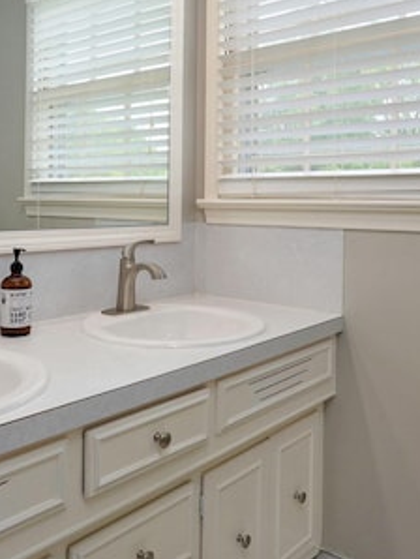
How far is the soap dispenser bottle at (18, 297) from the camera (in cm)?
143.3
